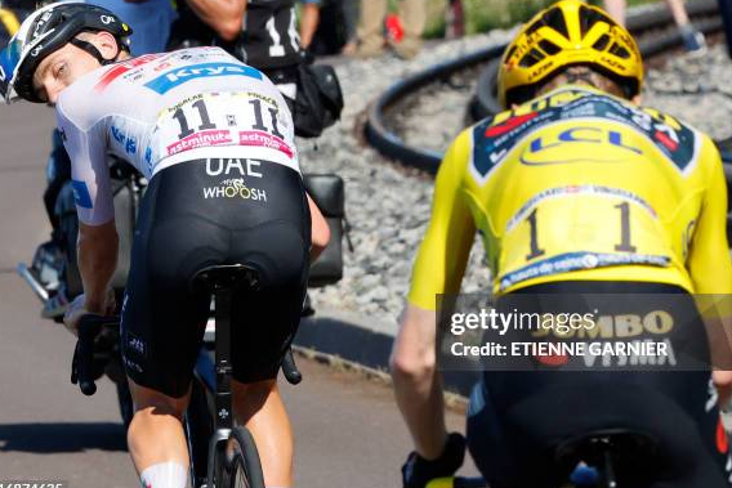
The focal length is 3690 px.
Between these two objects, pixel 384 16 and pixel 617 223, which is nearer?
pixel 617 223

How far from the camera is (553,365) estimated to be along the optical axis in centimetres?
721

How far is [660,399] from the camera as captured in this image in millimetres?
7047

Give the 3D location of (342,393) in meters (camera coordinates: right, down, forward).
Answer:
(-0.11, 0.69, 17.11)

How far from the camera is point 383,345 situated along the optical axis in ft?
58.1

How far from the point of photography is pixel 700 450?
708 cm

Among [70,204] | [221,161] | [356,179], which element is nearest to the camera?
[221,161]

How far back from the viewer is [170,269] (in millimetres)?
9578

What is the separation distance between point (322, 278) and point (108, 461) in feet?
7.13

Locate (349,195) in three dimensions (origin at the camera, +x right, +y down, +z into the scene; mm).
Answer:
(-124, -378, 28516)

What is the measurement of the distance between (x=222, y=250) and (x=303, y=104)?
5.84 meters

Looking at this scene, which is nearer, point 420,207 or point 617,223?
point 617,223

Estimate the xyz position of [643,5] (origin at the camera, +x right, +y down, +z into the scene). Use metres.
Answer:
(4.78, -4.11, 63.60)

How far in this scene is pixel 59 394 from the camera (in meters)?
17.4

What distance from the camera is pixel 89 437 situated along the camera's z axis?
15632 mm

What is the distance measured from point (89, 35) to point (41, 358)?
334 inches

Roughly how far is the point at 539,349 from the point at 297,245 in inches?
104

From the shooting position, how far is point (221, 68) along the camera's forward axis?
10266 mm

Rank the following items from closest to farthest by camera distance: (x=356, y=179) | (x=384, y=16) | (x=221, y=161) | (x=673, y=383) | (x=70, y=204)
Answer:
(x=673, y=383), (x=221, y=161), (x=70, y=204), (x=356, y=179), (x=384, y=16)

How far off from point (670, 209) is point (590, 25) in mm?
711

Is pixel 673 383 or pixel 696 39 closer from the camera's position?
pixel 673 383

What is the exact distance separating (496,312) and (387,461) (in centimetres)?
713

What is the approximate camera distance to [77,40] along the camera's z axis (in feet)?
35.6
